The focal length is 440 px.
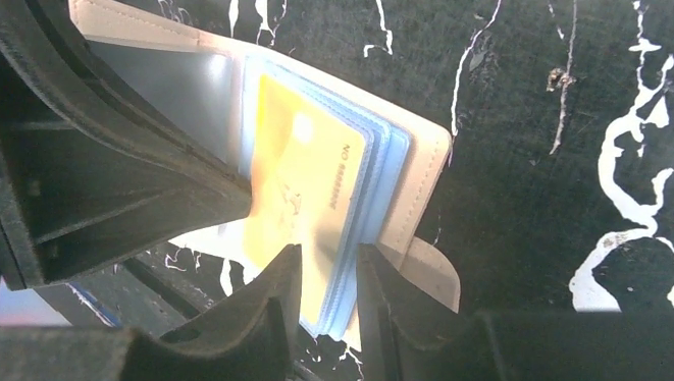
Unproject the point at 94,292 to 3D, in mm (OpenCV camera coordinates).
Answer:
(-193, 81, 346)

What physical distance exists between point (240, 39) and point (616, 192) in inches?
5.31

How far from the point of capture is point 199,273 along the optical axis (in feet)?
0.799

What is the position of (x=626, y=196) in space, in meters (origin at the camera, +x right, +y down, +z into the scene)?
(0.074, 0.001, 0.112)

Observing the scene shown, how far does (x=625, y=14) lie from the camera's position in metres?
0.100

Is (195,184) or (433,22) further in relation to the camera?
(195,184)

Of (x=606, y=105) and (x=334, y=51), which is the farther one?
(x=334, y=51)

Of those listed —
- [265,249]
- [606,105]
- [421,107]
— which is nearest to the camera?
[606,105]

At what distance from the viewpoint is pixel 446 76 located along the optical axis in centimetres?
12.9

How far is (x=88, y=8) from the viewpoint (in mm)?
162

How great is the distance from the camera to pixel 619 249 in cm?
11.7

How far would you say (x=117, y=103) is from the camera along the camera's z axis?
14.0 cm

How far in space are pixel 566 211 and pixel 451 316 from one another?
0.198 feet

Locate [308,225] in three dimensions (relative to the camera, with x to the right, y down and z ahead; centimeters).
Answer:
(-1.1, 1.3, 16.3)

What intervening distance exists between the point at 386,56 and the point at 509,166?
4.9cm

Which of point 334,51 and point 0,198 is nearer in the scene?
point 0,198

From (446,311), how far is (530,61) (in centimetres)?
7.0

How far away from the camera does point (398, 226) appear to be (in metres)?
0.150

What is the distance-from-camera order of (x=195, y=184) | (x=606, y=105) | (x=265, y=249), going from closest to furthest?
(x=606, y=105) < (x=195, y=184) < (x=265, y=249)

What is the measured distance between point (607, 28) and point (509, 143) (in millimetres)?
36

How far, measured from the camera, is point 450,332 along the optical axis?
0.236 feet

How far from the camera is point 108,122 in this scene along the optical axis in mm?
125

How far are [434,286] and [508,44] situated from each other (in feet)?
0.268
